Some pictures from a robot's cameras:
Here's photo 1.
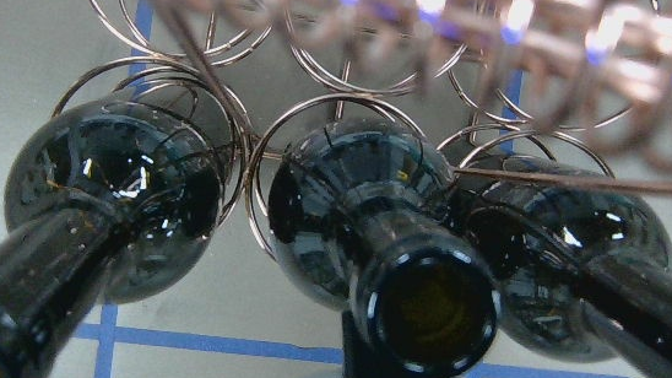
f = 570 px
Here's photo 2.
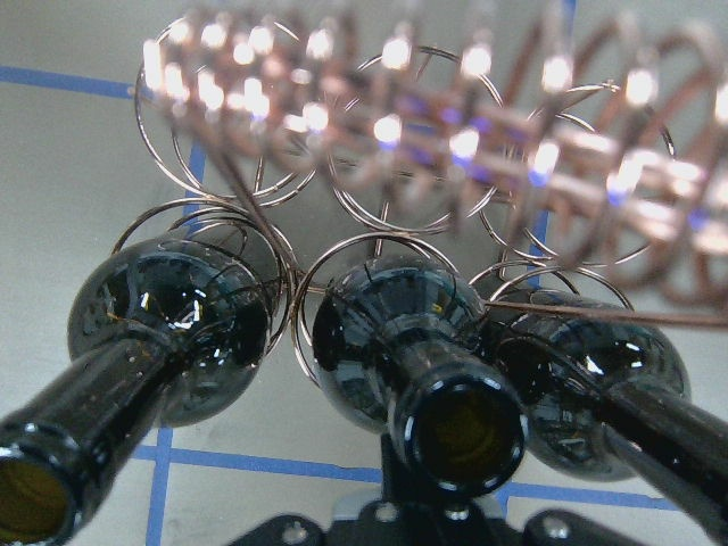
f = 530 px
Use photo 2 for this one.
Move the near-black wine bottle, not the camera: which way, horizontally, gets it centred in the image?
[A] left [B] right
[A] left
